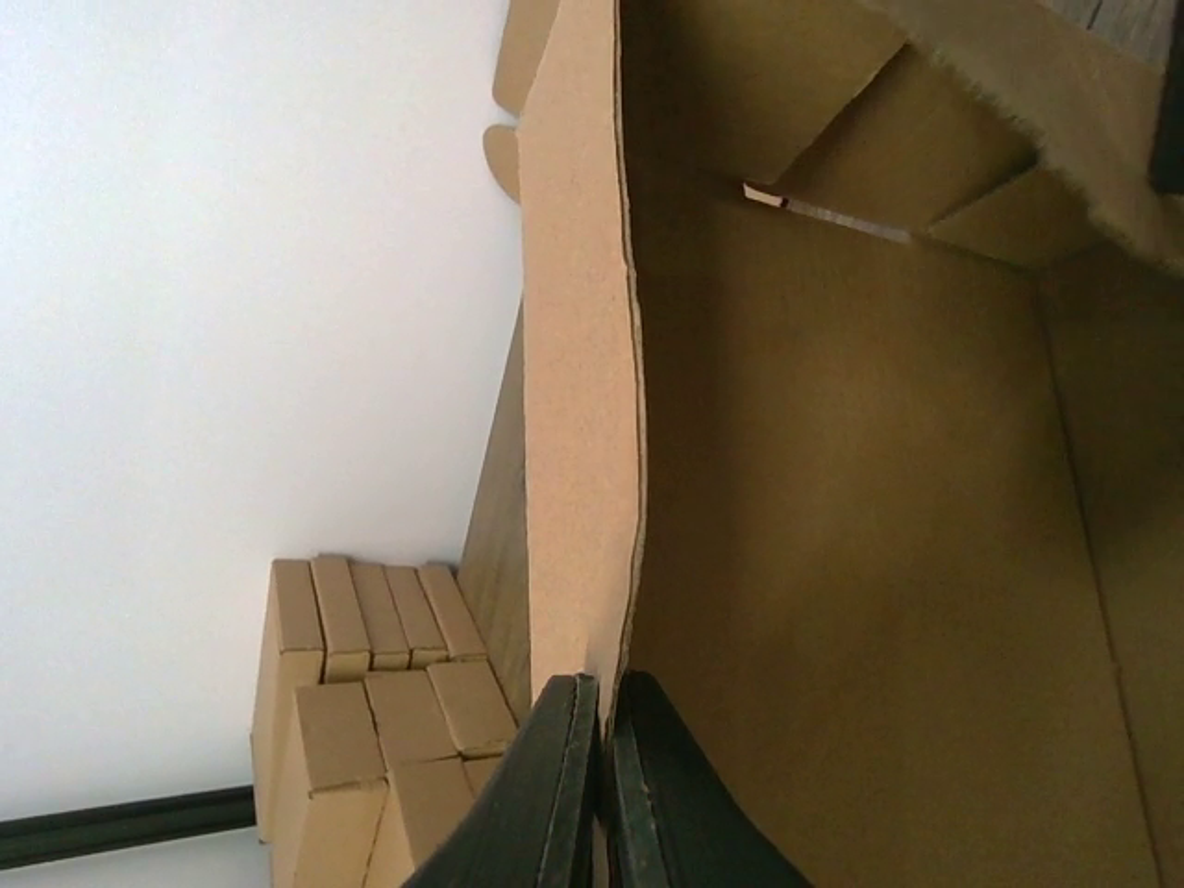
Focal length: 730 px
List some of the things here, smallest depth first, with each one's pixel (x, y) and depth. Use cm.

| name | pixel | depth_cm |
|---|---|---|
| small brown cardboard box | [332, 789] | 47.0 |
| small brown cardboard box | [426, 801] | 47.6 |
| small brown cardboard box | [480, 772] | 51.1 |
| small brown cardboard box | [406, 707] | 54.7 |
| small brown cardboard box | [291, 657] | 54.9 |
| small brown cardboard box | [480, 722] | 55.2 |
| small brown cardboard box | [345, 629] | 59.0 |
| small brown cardboard box | [389, 644] | 59.5 |
| small brown cardboard box | [420, 628] | 62.6 |
| small brown cardboard box | [461, 635] | 63.5 |

